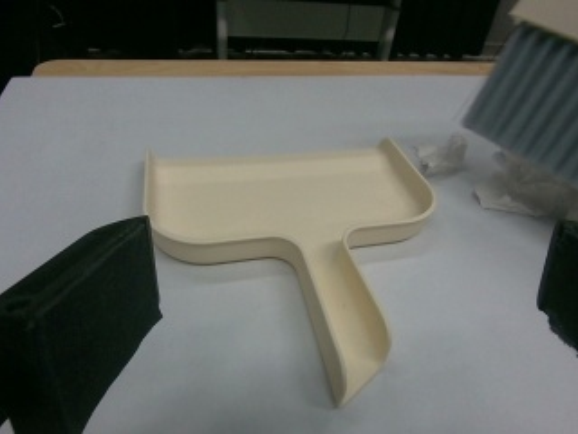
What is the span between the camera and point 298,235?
228mm

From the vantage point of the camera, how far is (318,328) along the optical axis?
177 millimetres

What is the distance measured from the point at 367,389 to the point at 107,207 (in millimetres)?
176

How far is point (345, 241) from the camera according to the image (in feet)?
0.693

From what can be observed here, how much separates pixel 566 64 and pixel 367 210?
13.9 cm

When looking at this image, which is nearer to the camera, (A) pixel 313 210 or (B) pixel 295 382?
(B) pixel 295 382

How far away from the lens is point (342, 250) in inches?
8.33

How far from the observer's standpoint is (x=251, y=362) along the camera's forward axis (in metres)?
0.169

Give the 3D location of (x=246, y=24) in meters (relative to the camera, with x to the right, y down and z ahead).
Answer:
(-0.174, -0.799, 1.626)

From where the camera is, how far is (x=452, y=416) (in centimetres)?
15.7

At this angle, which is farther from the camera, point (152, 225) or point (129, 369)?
point (152, 225)

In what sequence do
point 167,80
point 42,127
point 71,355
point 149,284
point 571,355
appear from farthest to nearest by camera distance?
point 167,80
point 42,127
point 571,355
point 149,284
point 71,355

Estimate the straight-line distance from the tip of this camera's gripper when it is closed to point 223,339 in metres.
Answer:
0.093

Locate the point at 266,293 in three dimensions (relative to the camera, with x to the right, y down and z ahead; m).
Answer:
(-0.011, 0.039, 0.197)

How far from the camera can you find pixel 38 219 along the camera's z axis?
8.80 inches

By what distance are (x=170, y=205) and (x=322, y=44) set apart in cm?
168.1

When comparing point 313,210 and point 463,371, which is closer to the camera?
point 463,371

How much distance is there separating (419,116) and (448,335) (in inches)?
9.58

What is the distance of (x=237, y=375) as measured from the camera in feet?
0.541

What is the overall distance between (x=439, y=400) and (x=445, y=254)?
0.091 metres

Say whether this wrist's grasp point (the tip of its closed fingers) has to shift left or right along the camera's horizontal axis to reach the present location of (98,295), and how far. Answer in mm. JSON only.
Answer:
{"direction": "left", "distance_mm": 49}

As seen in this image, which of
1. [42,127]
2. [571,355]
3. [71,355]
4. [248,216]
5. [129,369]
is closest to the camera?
[71,355]

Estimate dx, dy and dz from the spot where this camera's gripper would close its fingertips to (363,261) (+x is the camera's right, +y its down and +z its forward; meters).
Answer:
(0.026, 0.018, 0.107)

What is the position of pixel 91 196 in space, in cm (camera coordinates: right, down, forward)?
(-11.9, -1.3, 24.2)

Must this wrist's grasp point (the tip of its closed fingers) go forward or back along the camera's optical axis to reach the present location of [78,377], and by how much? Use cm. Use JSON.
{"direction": "back", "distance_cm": 4.8}

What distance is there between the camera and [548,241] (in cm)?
24.5

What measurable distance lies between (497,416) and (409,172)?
160 mm
